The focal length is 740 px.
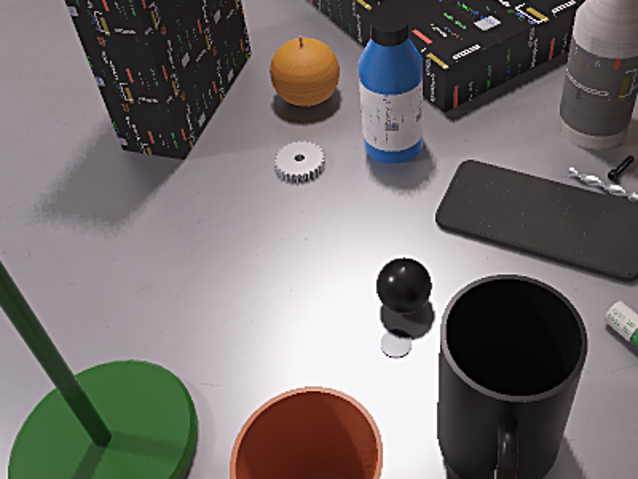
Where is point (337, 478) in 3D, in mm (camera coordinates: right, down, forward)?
(12, 142, 459)

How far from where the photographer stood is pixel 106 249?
0.60 m

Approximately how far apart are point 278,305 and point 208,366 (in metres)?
0.06

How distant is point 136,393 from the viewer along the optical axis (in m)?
0.50

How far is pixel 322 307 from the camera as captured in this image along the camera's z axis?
21.40 inches

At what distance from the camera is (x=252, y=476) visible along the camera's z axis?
41.6cm

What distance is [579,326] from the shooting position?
382 millimetres

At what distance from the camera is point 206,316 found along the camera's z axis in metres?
0.55

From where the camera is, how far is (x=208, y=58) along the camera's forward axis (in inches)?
26.04

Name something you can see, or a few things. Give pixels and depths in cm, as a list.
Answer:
- bottle [606,56]: 54.5 cm

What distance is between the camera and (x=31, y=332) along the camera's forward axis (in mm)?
387

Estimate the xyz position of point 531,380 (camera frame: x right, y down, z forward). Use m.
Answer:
(0.137, 0.090, 0.472)
